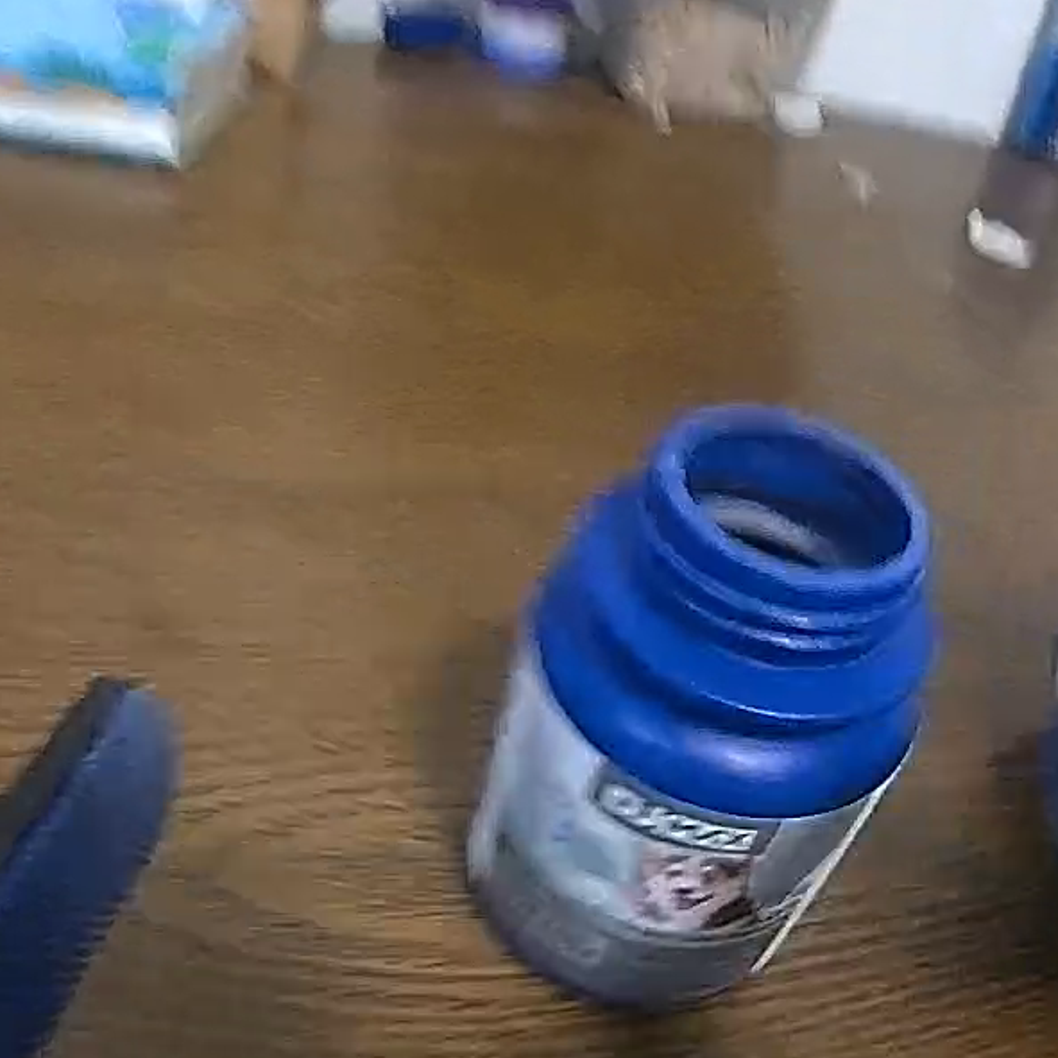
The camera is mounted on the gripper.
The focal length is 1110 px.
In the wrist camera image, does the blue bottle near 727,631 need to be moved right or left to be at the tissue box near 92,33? left
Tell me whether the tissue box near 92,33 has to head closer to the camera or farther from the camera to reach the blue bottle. closer
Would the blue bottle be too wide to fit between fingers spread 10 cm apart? No
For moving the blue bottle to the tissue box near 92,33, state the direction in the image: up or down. up
